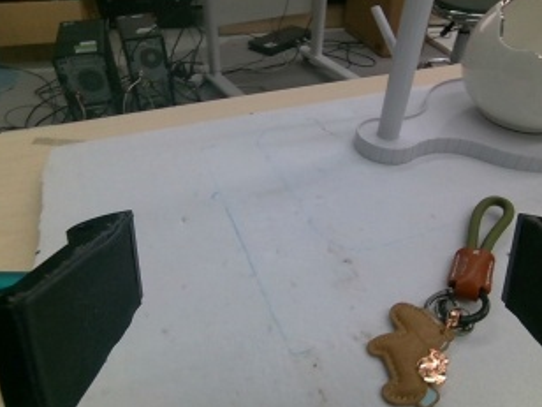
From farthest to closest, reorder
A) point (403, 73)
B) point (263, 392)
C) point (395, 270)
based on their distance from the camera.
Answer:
point (403, 73), point (395, 270), point (263, 392)

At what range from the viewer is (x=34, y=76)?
1.994m

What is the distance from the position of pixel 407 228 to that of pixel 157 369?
19.0 centimetres

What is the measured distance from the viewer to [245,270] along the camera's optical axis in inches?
9.83

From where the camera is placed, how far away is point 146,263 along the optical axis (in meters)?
0.254

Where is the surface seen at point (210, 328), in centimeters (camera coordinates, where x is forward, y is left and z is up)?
(21.9, 3.5, -7.1)

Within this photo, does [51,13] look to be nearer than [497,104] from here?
No

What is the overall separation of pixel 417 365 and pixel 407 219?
118 millimetres

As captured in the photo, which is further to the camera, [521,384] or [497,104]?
[497,104]

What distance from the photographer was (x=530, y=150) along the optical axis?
0.331 metres

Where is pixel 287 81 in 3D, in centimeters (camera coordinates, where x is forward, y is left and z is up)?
(195.7, -8.6, 62.1)

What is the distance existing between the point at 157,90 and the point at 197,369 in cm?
157.9

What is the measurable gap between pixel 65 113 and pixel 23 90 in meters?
0.431

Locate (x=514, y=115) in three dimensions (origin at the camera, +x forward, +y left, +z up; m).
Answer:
(0.336, -0.220, 0.080)

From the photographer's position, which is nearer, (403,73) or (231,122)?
(403,73)

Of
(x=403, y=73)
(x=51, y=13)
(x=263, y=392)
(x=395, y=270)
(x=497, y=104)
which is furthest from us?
(x=51, y=13)

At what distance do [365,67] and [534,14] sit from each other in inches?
74.16

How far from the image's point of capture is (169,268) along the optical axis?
0.250 meters

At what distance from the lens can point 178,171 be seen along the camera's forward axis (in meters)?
0.327

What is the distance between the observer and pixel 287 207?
0.968 feet

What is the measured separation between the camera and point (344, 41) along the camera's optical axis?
2.430 metres

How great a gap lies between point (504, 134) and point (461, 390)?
0.256 metres

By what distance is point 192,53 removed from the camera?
7.169 ft
